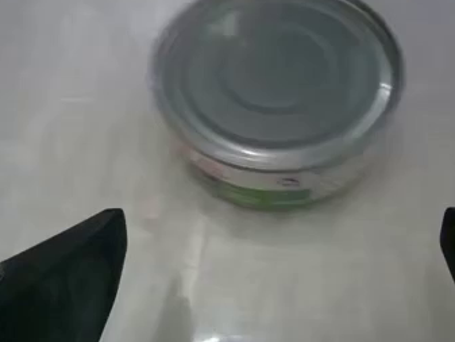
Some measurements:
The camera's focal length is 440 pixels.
For the fingers to line up with the flat-lidded grey tin located at (277,58), the hand should shift 3 millimeters to the left.
In the gripper's forward direction, the gap from the tips to the flat-lidded grey tin located at (277,58) measures 57 millimeters.
